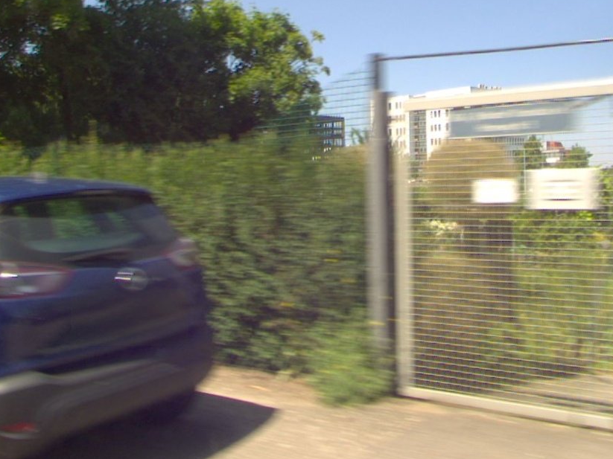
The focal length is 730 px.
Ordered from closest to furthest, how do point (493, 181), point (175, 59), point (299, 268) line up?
point (299, 268) < point (493, 181) < point (175, 59)

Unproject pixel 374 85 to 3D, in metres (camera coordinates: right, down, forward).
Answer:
(0.48, -0.98, 5.08)

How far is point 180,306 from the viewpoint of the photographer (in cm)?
414

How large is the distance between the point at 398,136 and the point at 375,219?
621 mm

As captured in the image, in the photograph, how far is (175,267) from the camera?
162 inches

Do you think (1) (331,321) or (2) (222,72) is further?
(2) (222,72)

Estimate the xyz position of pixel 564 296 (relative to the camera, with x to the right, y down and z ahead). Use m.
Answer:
(3.33, 0.83, 9.38)

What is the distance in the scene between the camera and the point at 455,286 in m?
6.28

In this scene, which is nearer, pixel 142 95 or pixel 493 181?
pixel 493 181

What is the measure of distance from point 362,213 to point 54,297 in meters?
2.49

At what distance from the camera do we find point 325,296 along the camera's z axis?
5.43 meters

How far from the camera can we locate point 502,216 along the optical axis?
6371mm

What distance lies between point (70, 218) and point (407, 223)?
2340 millimetres

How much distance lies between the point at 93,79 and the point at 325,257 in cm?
1652

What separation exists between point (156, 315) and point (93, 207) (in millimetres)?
711

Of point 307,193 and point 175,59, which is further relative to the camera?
point 175,59

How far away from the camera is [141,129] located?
62.8 feet

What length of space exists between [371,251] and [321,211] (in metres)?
0.50

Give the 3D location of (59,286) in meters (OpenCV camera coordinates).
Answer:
(-1.19, 0.26, 3.57)

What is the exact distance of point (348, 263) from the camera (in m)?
5.46

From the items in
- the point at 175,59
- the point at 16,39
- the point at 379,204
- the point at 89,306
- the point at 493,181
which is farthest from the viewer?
the point at 175,59

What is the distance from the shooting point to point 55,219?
12.3ft

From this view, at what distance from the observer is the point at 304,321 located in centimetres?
571
